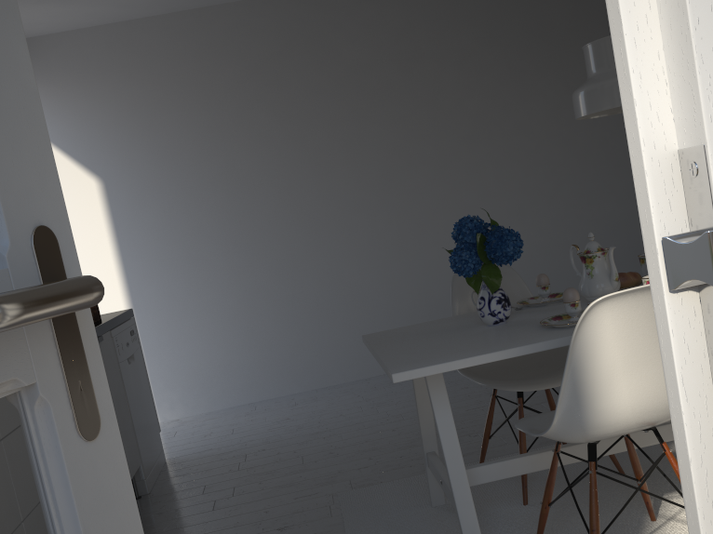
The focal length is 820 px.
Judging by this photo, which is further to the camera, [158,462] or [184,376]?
[184,376]

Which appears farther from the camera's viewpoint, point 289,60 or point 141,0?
point 289,60

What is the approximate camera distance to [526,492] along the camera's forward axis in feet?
9.15

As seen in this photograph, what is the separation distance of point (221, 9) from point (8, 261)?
4.93 metres

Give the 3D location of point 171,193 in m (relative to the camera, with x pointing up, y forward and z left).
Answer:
(0.48, 5.40, 1.20)

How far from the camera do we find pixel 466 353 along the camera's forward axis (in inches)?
88.3

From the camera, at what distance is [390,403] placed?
4.70 metres

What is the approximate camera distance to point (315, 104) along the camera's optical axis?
5458 millimetres

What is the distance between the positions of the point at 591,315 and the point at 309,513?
1656mm

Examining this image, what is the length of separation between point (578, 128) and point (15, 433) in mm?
4343

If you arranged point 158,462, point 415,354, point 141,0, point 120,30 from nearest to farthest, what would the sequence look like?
point 415,354 < point 158,462 < point 141,0 < point 120,30

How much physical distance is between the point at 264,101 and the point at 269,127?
0.17 metres

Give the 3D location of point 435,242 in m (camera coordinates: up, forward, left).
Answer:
(0.16, 5.57, -0.53)

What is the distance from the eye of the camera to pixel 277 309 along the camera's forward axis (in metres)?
5.49

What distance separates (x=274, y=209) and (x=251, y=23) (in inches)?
47.0

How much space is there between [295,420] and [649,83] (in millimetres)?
4533

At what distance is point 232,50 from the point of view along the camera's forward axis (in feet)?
17.7

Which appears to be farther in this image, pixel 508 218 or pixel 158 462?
pixel 508 218

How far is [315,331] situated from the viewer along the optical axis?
552cm

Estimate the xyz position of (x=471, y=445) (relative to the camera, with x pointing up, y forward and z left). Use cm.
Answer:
(-79, 361, -51)

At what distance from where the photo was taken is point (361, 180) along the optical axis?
5.51m

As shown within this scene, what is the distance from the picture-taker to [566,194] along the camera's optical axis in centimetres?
564

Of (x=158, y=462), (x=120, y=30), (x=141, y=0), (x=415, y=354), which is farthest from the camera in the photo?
(x=120, y=30)
